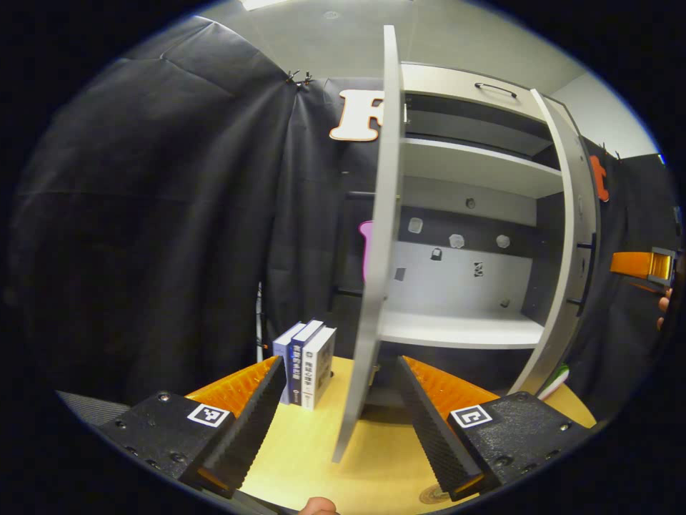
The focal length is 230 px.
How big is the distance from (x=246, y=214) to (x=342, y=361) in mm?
699

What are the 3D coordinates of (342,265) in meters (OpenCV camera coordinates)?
(-0.001, 0.029, 0.773)

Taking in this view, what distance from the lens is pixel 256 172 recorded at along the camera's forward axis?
0.612 m

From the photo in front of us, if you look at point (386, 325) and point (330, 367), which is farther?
point (330, 367)

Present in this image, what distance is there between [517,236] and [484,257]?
0.141 metres

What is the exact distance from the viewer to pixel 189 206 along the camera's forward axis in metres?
0.414

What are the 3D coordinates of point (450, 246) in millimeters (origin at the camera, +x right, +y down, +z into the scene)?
(316, -38, 618)

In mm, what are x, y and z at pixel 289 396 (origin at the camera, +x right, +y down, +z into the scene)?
(-163, 480, 563)

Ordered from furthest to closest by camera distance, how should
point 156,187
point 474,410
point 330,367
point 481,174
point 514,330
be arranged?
point 330,367
point 481,174
point 514,330
point 156,187
point 474,410

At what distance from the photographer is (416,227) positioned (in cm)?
64.3

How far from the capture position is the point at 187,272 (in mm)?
427

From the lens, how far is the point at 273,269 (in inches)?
28.84

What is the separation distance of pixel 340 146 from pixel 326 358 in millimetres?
795

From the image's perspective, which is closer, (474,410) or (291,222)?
(474,410)

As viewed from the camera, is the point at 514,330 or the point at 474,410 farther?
the point at 514,330

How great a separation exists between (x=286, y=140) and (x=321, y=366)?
85.8 centimetres

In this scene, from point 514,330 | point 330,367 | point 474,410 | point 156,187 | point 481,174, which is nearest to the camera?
point 474,410

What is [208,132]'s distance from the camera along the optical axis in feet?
1.339

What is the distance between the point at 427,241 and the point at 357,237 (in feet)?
0.765

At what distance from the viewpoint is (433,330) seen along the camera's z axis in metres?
0.436

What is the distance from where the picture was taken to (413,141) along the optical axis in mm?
400

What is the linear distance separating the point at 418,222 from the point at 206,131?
25.41 inches

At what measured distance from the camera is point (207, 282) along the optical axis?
0.494m
